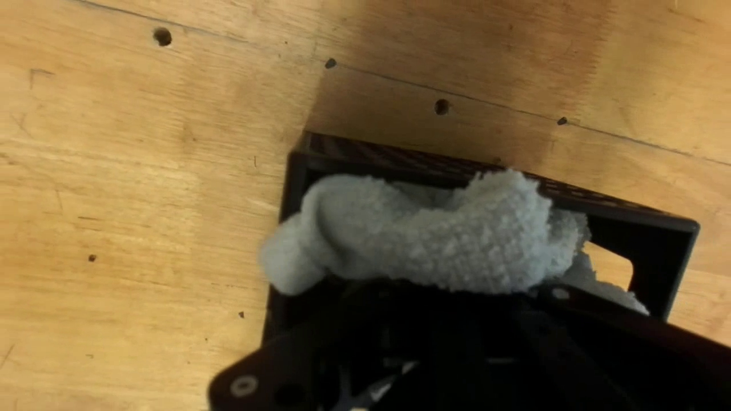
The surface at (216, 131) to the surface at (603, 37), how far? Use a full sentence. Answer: The surface at (216, 131) and the surface at (603, 37) are 9 inches apart.
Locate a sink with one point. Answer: This photo doesn't show any sink.
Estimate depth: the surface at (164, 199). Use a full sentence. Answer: In this image, the depth of the surface at (164, 199) is roughly 10 inches.
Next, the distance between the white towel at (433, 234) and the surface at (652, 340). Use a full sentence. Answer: From the white towel at (433, 234) to the surface at (652, 340) it is 2 inches.
